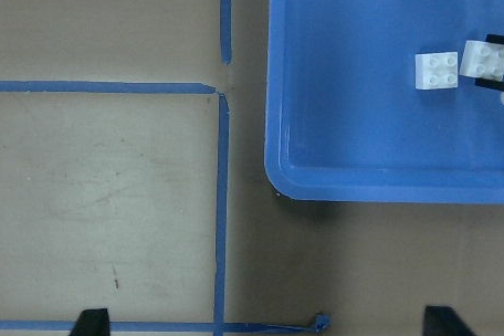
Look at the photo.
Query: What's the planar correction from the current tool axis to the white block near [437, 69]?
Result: You'd move 6.8 inches to the right and 3.0 inches up.
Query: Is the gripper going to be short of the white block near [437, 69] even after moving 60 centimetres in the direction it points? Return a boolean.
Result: false
